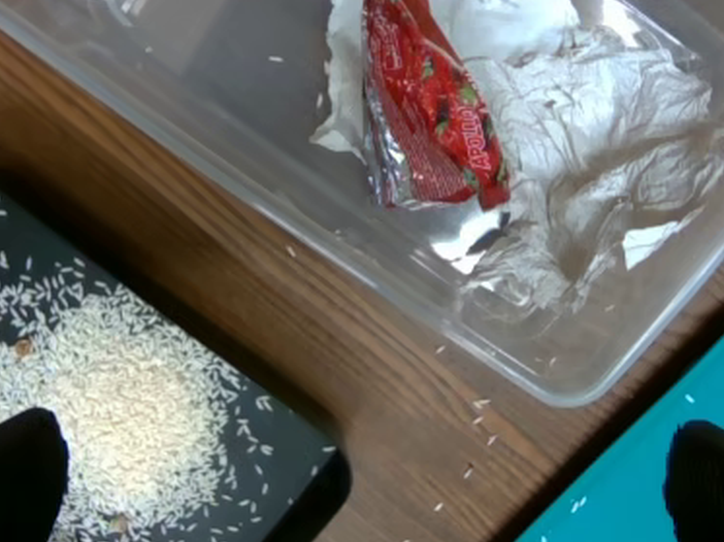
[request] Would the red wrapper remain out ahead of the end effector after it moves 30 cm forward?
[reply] No
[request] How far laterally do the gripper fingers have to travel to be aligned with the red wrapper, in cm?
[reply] My estimate is 3.1 cm right.
